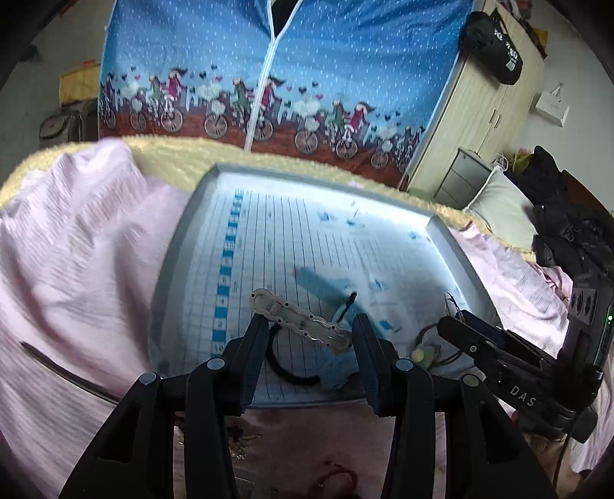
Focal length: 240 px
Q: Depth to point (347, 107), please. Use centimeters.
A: About 76.5 centimeters
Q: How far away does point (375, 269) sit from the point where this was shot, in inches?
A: About 10.0 inches
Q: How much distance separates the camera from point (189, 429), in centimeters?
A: About 4.4 centimeters
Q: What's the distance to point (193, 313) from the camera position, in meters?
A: About 0.160 meters
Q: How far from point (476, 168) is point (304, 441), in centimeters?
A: About 129.7 centimeters
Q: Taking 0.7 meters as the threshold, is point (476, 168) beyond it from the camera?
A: Yes
